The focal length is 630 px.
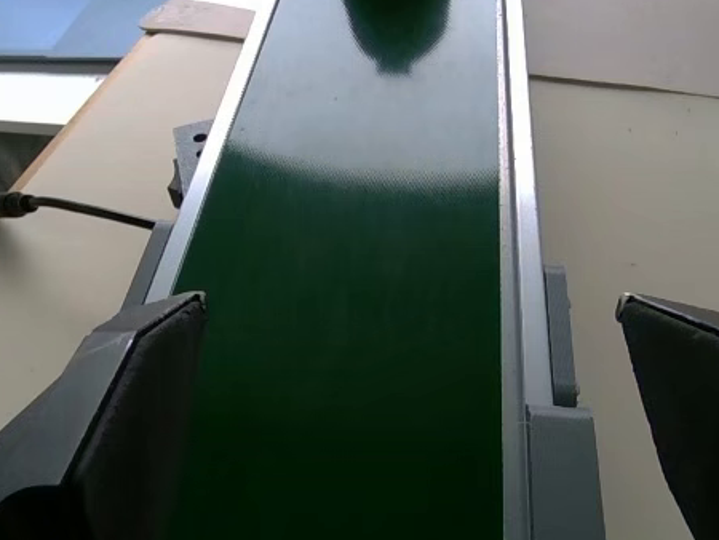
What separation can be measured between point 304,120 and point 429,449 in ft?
0.35

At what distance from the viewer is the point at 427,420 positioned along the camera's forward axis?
14.1 cm

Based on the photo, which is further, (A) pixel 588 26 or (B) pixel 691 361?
(A) pixel 588 26

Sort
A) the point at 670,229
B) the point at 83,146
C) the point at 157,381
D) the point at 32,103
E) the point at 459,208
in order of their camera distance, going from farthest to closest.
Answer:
1. the point at 32,103
2. the point at 83,146
3. the point at 670,229
4. the point at 459,208
5. the point at 157,381

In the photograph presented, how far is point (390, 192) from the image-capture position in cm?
17.5

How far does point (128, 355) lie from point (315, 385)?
7.5 centimetres

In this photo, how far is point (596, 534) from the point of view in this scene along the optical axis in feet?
0.40

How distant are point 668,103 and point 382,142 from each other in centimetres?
17.8

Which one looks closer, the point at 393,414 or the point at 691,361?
the point at 691,361

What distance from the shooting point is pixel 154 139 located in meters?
0.29

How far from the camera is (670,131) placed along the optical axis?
0.28 m

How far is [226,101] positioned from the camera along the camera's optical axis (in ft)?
0.68

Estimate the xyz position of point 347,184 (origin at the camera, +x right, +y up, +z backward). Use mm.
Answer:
(-3, 24, -178)

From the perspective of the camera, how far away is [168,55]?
33.9 cm

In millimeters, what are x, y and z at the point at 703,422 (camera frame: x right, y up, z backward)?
(44, -19, -79)

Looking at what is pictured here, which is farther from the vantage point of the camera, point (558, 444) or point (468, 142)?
point (468, 142)

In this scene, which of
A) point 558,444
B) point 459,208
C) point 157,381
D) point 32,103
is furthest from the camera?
point 32,103

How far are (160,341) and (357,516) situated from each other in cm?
5.5

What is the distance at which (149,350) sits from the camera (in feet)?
0.25

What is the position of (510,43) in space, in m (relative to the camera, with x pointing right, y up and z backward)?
(0.049, 0.074, -0.205)

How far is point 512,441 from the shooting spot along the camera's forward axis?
136 millimetres

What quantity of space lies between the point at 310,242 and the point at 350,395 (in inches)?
1.74

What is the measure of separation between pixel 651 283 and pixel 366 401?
0.14 meters
